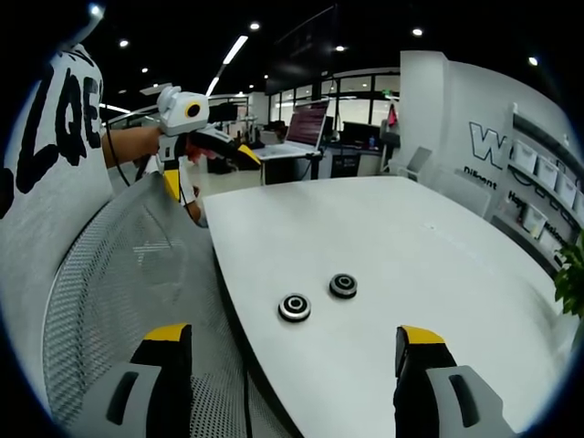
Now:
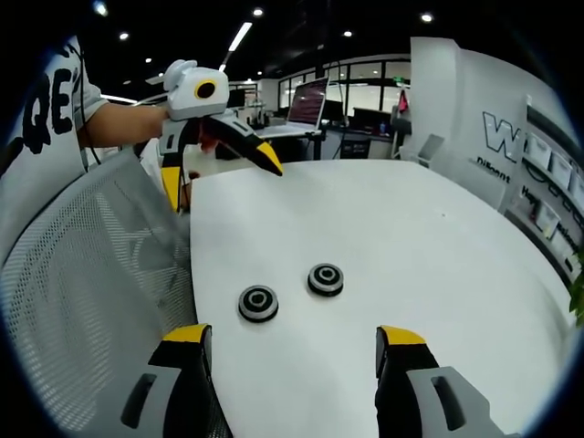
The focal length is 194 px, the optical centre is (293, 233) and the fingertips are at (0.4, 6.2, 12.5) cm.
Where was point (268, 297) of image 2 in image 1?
[303, 302]
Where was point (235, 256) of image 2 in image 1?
[264, 268]
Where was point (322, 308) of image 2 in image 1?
[342, 309]
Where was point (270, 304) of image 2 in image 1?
[306, 308]
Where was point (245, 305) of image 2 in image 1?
[286, 308]
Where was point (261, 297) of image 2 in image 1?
[298, 302]
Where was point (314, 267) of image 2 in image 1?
[334, 276]
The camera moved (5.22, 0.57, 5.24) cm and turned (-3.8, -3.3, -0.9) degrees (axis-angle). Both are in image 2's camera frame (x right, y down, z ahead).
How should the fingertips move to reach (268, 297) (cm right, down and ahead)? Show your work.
Match in image 1: (303, 302)
Lens distortion: small
Corrected for the turn = (303, 302) rotated by (3.8, 3.3, 0.9) degrees = (313, 288)
Shift in x = 313 - 268 = 45 px
Pixels from centre = 313 - 293 = 20 px
Depth = (focal length * move right - pixels from centre * move ahead) / shift = (194 * 5.22 - 20 * 5.24) / 45 = (1012.68 - 104.8) / 45 = 907.88 / 45 = 20.2 cm
Right of the camera ≈ -2.7 cm
Down from the camera ≈ 7.0 cm
Offset = (right, down, depth) - fingertips = (-2.7, 7.0, 20.2) - (0.4, 6.2, 12.5) = (-3.1, 0.8, 7.7) cm
Between the fingers? no
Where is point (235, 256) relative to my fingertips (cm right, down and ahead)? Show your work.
Match in image 1: (264, 268)
Lens distortion: small
Corrected for the turn = (264, 268) rotated by (3.8, 3.3, 0.9) degrees = (275, 254)
Shift in x = 275 - 235 = 40 px
Pixels from centre = 275 - 293 = -18 px
Depth = (focal length * move right - pixels from centre * move ahead) / shift = (194 * 5.22 - (-18) * 5.24) / 40 = (1012.68 - (-94.32)) / 40 = 1107 / 40 = 27.7 cm
Right of the camera ≈ -8.6 cm
Down from the camera ≈ 3.4 cm
Offset = (right, down, depth) - fingertips = (-8.6, 3.4, 27.7) - (0.4, 6.2, 12.5) = (-9.0, -2.8, 15.2) cm
Between the fingers? no
